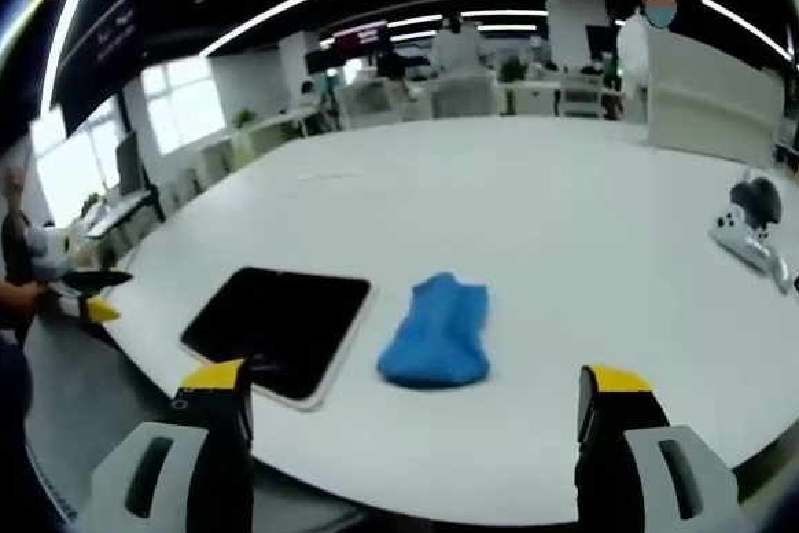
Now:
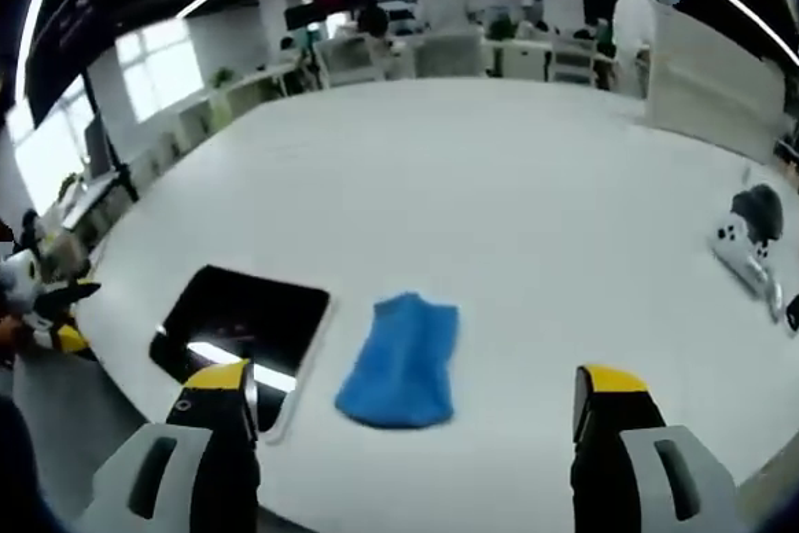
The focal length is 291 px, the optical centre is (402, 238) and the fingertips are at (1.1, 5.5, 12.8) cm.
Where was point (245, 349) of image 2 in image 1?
[282, 332]
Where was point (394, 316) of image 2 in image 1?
[430, 293]
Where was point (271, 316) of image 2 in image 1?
[311, 304]
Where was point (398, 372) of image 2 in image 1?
[435, 340]
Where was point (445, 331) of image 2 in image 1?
[477, 305]
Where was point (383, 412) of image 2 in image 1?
[423, 372]
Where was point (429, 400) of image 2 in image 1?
[464, 361]
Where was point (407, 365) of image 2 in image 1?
[443, 333]
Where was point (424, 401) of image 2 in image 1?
[460, 363]
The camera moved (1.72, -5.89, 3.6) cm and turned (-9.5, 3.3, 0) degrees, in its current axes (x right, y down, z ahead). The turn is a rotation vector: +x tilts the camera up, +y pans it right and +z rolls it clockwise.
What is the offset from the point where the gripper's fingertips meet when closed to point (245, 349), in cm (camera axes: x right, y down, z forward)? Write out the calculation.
In image 1: (282, 332)
Lens distortion: too large to triangulate
Estimated depth ≈ 24.3 cm
Right of the camera ≈ -15.6 cm
Down from the camera ≈ 11.0 cm
Offset = (right, down, depth) - fingertips = (-15.6, 11.0, 24.3) - (1.1, 5.5, 12.8) = (-16.7, 5.5, 11.5) cm
Between the fingers? no
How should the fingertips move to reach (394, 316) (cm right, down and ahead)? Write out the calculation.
In image 1: (430, 293)
Lens distortion: small
Without the rotation = (430, 293) rotated by (9.5, -3.3, 0) degrees = (413, 244)
Disparity in y = 244 - 316 = -72 px
Pixels from centre = 244 - 238 = 6 px
Depth = (focal length × move down - pixels from centre × move ahead) / disparity = (291 × (-5.89) - 6 × 3.6) / (-72) = (-1713.99 - 21.6) / (-72) = -1735.59 / (-72) = 24.1 cm
Right of the camera ≈ -0.7 cm
Down from the camera ≈ 6.6 cm
Offset = (right, down, depth) - fingertips = (-0.7, 6.6, 24.1) - (1.1, 5.5, 12.8) = (-1.8, 1.1, 11.3) cm
Between the fingers? no
